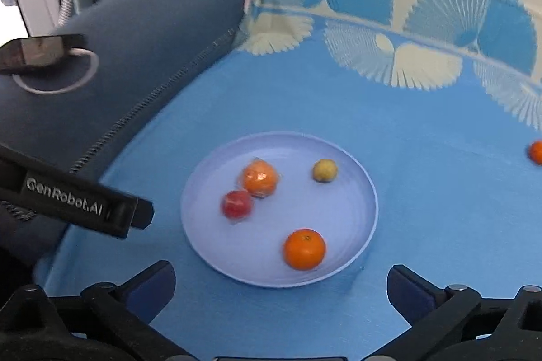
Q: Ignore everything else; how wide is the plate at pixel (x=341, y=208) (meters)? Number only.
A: 0.199
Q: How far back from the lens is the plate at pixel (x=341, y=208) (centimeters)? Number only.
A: 35.3
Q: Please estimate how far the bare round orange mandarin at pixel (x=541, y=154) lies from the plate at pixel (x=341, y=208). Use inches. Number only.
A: 12.5
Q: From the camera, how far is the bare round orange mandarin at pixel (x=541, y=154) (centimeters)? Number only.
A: 37.9
